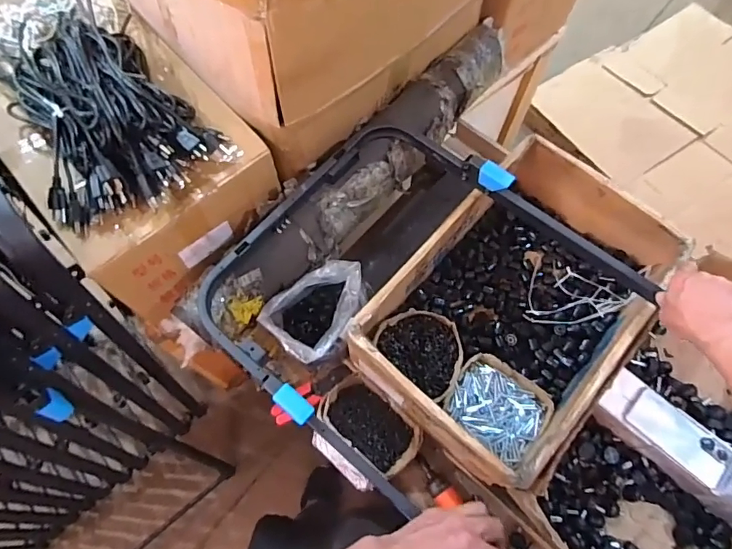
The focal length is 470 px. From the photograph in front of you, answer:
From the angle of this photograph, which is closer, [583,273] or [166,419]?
[583,273]

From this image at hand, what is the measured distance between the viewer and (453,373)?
2.680ft

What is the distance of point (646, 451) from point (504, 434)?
249mm

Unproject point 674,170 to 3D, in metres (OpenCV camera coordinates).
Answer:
(1.158, -0.390, 1.783)

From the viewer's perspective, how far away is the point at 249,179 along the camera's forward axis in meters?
0.790

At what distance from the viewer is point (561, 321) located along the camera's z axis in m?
0.895

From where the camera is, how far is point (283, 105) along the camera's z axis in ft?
2.404

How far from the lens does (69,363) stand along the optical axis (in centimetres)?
80.5

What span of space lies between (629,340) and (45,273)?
871mm

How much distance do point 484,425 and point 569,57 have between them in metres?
1.895

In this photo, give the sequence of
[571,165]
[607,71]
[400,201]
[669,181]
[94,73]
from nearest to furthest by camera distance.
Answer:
[94,73]
[571,165]
[400,201]
[669,181]
[607,71]

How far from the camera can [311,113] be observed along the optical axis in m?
0.797

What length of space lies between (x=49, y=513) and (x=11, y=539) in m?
0.129

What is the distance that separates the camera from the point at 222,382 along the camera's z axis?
145.7 centimetres

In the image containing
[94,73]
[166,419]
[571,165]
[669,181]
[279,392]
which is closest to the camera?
[279,392]

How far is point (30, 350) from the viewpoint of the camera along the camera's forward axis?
27.74 inches

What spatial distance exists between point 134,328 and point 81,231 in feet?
0.753

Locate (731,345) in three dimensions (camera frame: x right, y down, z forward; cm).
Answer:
(40.5, 7.8, 52.8)

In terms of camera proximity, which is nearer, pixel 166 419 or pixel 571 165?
pixel 571 165

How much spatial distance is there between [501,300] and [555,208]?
0.226m

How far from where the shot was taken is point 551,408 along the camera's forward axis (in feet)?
2.609

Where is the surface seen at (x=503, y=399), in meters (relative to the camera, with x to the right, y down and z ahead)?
(0.235, 0.214, 0.814)
